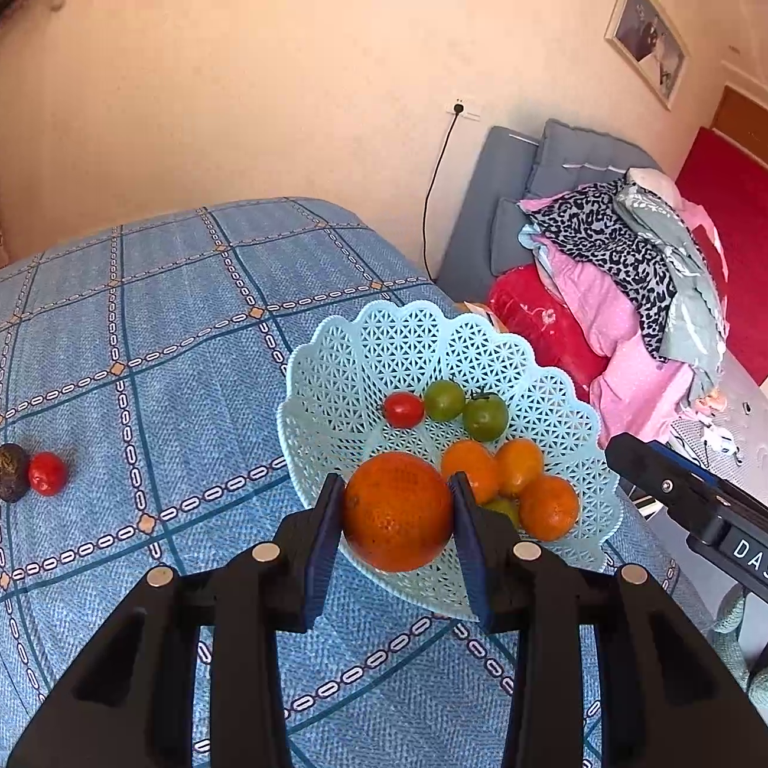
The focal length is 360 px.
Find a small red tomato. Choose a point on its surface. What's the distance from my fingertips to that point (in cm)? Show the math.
Where the fingertips would meet: at (395, 484), depth ≈ 13.1 cm
Small red tomato: at (401, 406), depth ≈ 23.3 cm
Forward = object depth - fingertip depth = 23.3 - 13.1 = 10.2 cm
Right of the fingertips ≈ 0.4 cm
Down from the fingertips ≈ -2.4 cm
Straight-line distance = √(forward² + right² + down²) = √(10.2² + 0.4² + (-2.4)²) = 10.5 cm
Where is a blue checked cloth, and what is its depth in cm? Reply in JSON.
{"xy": [132, 350], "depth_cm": 23.3}
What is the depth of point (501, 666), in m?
0.154
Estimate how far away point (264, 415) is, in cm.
23.2
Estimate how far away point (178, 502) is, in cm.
17.9
